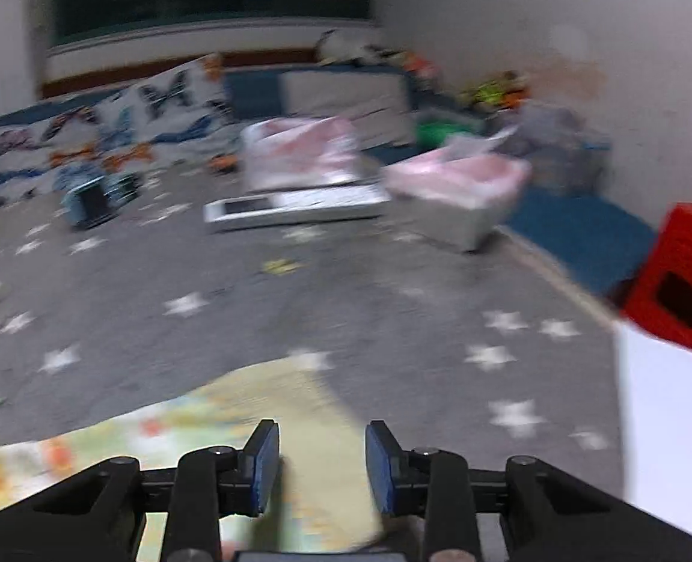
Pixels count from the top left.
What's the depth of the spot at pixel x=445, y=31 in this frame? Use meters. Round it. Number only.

2.1

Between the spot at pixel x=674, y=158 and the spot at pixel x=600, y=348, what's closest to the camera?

spot at pixel x=600, y=348

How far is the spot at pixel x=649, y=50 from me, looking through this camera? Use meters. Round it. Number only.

1.2

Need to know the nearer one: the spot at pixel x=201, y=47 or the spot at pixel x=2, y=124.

spot at pixel x=2, y=124

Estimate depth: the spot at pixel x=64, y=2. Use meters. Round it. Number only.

1.9

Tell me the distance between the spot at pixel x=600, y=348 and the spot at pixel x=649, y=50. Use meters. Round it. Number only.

1.6

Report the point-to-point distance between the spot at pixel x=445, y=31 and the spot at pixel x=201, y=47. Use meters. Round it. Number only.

1.3

